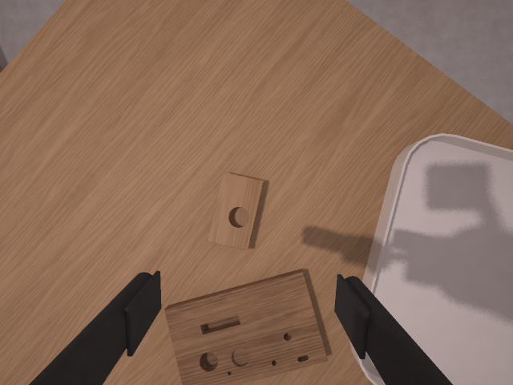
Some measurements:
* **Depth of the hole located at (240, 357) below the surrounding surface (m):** 0.003
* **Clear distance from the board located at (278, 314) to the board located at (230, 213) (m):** 0.037
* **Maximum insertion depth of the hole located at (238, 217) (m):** 0.010
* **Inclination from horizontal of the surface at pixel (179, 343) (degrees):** 0
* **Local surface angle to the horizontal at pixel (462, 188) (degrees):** 0
